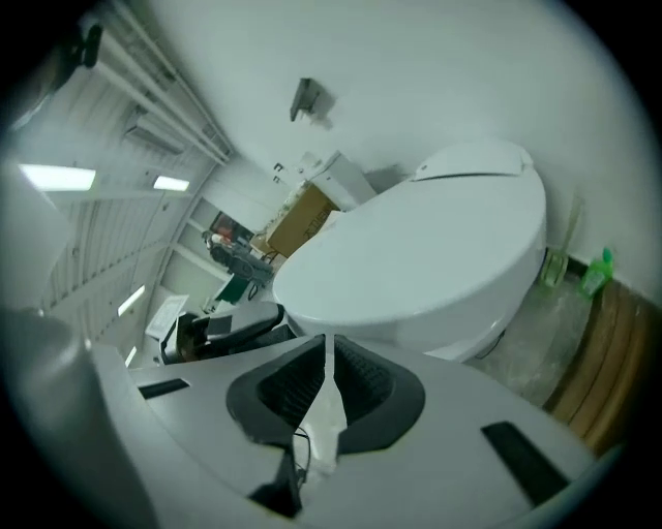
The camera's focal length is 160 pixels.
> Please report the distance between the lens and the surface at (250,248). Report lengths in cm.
About 436.9 centimetres.
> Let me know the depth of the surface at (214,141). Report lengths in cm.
About 220.8 centimetres.
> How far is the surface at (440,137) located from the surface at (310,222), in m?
About 0.994 metres.
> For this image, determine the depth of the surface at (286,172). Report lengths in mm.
About 2217 millimetres.
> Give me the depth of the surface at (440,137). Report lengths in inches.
About 15.3 inches.
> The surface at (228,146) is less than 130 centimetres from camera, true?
No.
